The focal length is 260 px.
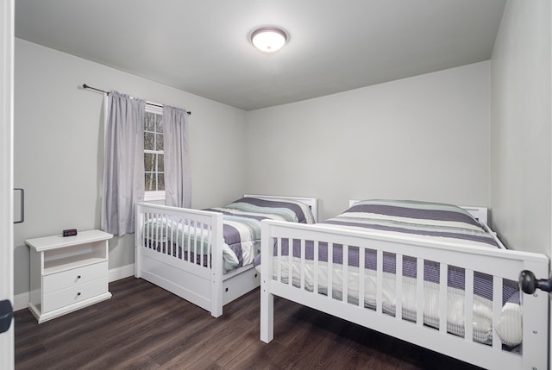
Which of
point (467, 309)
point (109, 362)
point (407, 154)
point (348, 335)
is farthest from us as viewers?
point (407, 154)

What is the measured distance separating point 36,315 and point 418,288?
108 inches

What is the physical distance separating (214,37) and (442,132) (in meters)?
2.48

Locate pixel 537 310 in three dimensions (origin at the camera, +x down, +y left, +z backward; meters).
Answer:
(0.46, -0.97, -0.94)

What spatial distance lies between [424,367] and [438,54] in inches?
100

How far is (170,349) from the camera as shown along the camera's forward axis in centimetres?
167

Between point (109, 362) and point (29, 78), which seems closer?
point (109, 362)

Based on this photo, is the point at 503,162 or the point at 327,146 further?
the point at 327,146

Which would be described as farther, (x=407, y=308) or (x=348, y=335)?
(x=348, y=335)

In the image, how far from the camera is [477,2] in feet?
5.54

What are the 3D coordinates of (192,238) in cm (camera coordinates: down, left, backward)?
(48, 74, -227)

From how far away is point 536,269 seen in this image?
95cm

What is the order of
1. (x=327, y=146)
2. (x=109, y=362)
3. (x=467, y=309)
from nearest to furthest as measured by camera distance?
(x=467, y=309), (x=109, y=362), (x=327, y=146)

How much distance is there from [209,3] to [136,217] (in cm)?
220

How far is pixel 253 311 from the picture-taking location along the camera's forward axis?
215 centimetres

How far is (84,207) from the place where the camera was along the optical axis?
254cm

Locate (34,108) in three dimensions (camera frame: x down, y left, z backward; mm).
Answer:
(-674, 2125, -2240)

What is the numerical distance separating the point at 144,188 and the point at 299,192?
2069mm

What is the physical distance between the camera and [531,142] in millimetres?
1186

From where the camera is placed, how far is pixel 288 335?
1820 mm

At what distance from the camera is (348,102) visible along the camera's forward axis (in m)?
3.37

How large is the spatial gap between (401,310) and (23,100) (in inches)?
127

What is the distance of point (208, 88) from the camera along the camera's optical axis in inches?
129
